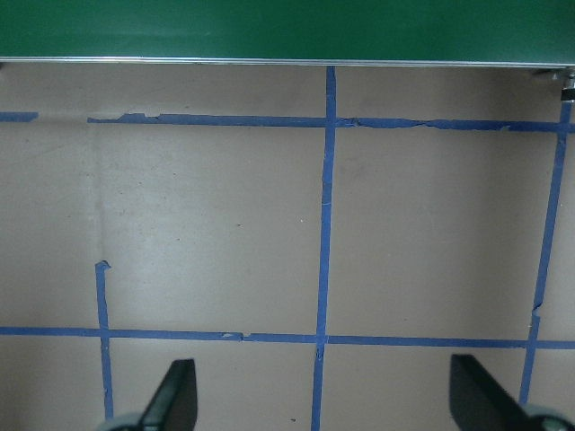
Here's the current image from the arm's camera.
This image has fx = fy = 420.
The camera's distance to the spot at (266,351) comes out to nineteen inches.
The spot at (11,312) appears at a camera distance of nineteen inches.
The distance between the lens and the spot at (16,233) is eighteen inches.
Looking through the camera, the spot at (78,200) is about eighteen inches away.
The spot at (225,365) has a depth from the camera of nineteen inches.
In this image, the depth of the spot at (167,273) is roughly eighteen inches.
